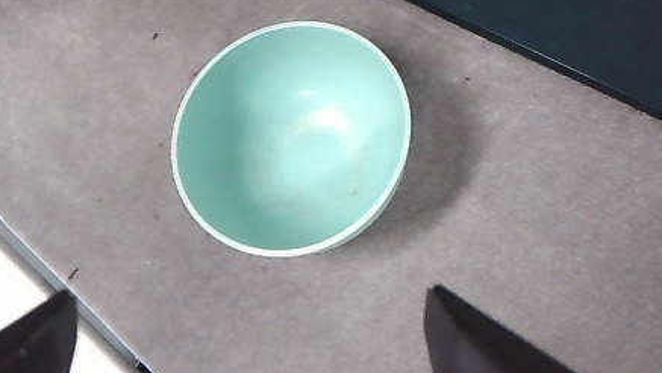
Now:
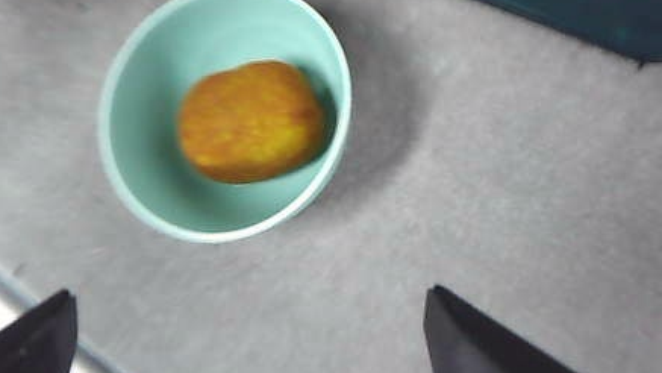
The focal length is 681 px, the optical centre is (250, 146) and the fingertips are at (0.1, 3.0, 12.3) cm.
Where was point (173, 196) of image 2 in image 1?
[229, 214]
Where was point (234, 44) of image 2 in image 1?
[300, 79]
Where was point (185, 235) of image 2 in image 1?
[240, 250]
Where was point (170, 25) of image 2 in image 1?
[242, 56]
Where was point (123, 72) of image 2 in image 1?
[193, 95]
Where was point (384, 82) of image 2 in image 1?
[438, 128]
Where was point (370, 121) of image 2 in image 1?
[422, 163]
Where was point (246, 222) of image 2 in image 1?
[296, 244]
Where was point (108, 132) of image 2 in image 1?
[175, 149]
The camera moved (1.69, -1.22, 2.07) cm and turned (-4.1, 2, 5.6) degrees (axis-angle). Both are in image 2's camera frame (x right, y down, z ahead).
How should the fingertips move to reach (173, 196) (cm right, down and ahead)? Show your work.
Same point in image 1: (229, 214)
Lens distortion: small
Corrected for the turn = (229, 214) rotated by (4.1, -2, -5.6) degrees = (210, 168)
Disparity in x = 210 - 173 = 37 px
Pixels from centre = 210 - 250 = -40 px
Depth = (focal length * move right - pixels from centre * move ahead) / disparity = (681 * 1.69 - (-40) * 2.07) / 37 = (1150.89 - (-82.8)) / 37 = 1233.69 / 37 = 33.3 cm
Right of the camera = (x - centre x) * depth / focal length = (173 - 250) * 33.3 / 681 = -3.8 cm
Down from the camera = (y - centre y) * depth / focal length = (196 - 146) * 33.3 / 681 = 2.4 cm
From the fingertips = (right, down, depth) - fingertips = (-3.8, 2.4, 33.3) - (0.1, 3.0, 12.3) = (-3.9, -0.6, 21.0) cm
Between the fingers? no
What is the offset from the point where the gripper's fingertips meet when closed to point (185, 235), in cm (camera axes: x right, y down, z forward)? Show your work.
Same point in image 1: (240, 250)
Lens distortion: small
Corrected for the turn = (240, 250) rotated by (4.1, -2, -5.6) degrees = (224, 202)
Disparity in x = 224 - 185 = 39 px
Pixels from centre = 224 - 250 = -26 px
Depth = (focal length * move right - pixels from centre * move ahead) / disparity = (681 * 1.69 - (-26) * 2.07) / 39 = (1150.89 - (-53.82)) / 39 = 1204.71 / 39 = 30.9 cm
Right of the camera = (x - centre x) * depth / focal length = (185 - 250) * 30.9 / 681 = -2.9 cm
Down from the camera = (y - centre y) * depth / focal length = (235 - 146) * 30.9 / 681 = 4.0 cm
From the fingertips = (right, down, depth) - fingertips = (-2.9, 4.0, 30.9) - (0.1, 3.0, 12.3) = (-3.0, 1.0, 18.6) cm
Between the fingers? no
